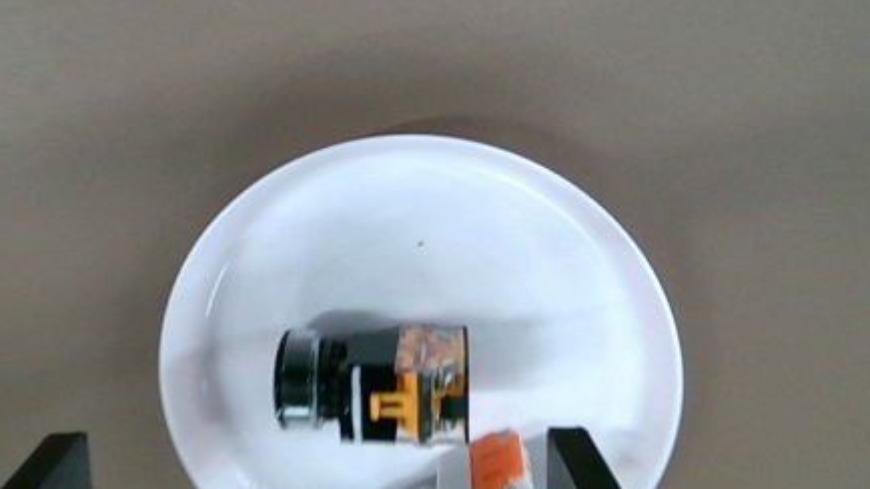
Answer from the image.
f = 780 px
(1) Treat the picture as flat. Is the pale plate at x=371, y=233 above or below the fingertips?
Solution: above
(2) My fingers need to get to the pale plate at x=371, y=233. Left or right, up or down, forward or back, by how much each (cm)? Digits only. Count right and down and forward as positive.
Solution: +1.3, -2.0, +11.9
